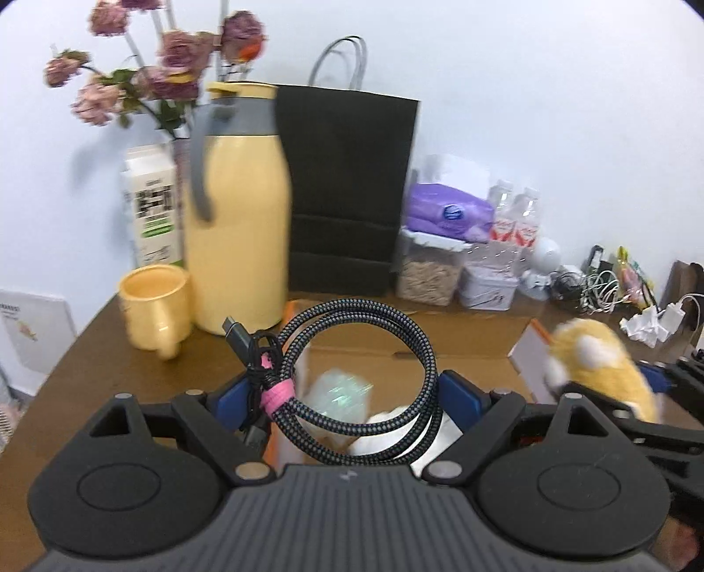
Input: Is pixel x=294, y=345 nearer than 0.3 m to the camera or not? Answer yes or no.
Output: yes
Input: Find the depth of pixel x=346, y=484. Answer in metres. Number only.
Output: 0.055
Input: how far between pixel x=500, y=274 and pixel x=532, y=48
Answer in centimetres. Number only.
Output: 48.0
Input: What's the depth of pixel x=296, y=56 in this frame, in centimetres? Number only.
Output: 45.6
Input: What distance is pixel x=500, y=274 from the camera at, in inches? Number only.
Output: 22.2
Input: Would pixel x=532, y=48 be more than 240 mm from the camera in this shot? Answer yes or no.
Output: yes
